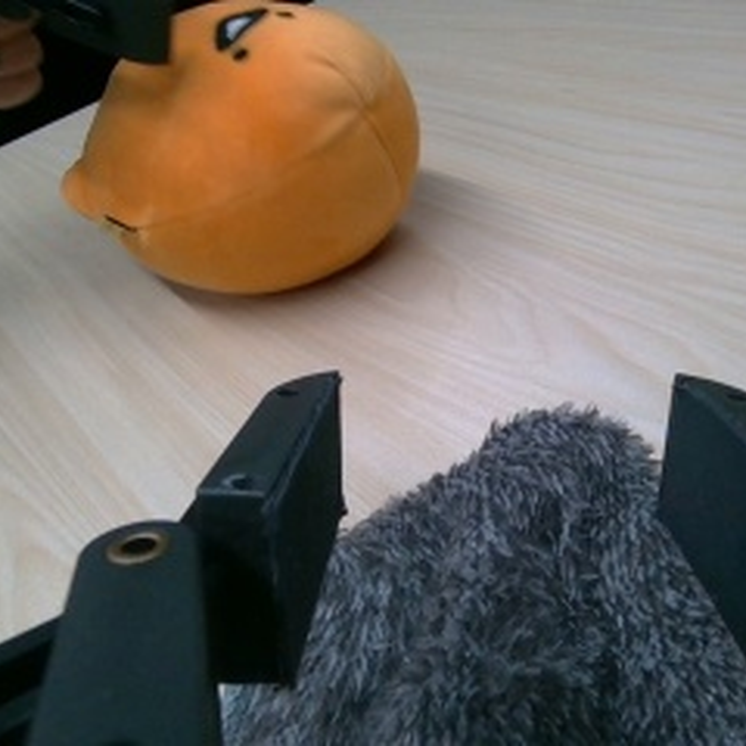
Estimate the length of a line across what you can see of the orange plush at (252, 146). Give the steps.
Physical size ~ 12.2 cm
Opposite edges: (109, 81), (400, 214)
Size in pixels = sqrt((400 - 109)**2 + (214 - 81)**2) = 320 px
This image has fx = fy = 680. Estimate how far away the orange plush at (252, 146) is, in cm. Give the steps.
Distance = focal length * physical size / size in pixels = 680 * 12.2 / 320 = 25.9 cm
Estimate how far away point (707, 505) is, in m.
0.09
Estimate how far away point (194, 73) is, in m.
0.23
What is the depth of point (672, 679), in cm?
11.9
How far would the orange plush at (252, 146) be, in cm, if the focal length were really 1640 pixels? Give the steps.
Distance = focal length * physical size / size in pixels = 1640 * 12.2 / 320 = 62.5 cm
